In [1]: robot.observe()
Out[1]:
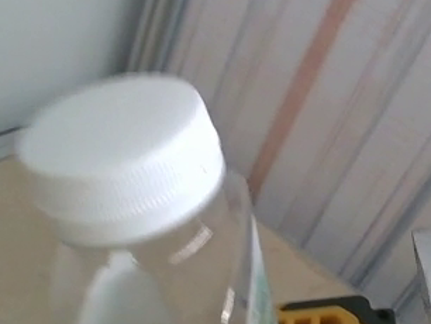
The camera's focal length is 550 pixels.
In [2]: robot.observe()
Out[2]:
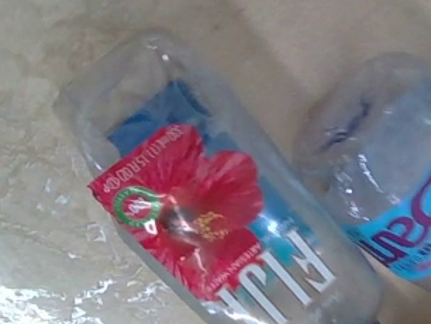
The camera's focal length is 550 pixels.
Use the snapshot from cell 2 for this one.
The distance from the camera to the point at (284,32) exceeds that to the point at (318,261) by four centimetres.
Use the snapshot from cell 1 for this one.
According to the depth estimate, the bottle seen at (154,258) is twelve centimetres from the camera.
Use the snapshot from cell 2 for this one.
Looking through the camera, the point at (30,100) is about twenty centimetres away.
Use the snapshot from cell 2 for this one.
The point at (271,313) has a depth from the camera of seventeen centimetres.
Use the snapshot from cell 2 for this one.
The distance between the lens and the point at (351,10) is twenty-two centimetres.
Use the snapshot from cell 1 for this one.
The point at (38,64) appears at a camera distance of eighty-four centimetres.
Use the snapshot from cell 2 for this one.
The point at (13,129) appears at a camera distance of twenty centimetres.
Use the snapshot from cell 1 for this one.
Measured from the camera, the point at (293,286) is seventy-three centimetres away.
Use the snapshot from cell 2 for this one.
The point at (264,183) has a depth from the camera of sixteen centimetres.
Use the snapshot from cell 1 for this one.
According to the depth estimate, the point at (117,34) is ninety-three centimetres from the camera.
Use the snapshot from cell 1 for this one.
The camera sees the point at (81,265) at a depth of twelve centimetres.
